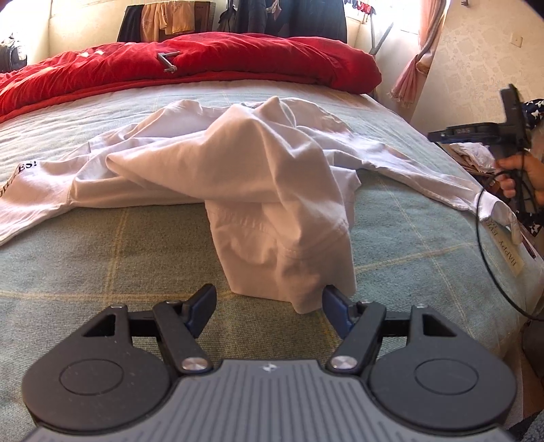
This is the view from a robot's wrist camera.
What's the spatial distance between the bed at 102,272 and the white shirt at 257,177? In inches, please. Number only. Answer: 6
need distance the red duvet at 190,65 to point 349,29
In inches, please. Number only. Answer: 96
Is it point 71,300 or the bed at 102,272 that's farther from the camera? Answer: bed at 102,272
